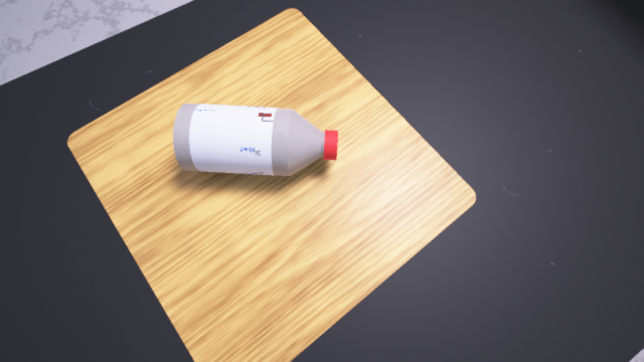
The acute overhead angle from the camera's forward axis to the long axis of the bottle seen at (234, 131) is 89°.
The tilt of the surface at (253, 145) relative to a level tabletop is 33°.
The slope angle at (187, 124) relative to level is 4°.
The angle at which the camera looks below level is 71°.
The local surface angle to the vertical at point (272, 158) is 37°.
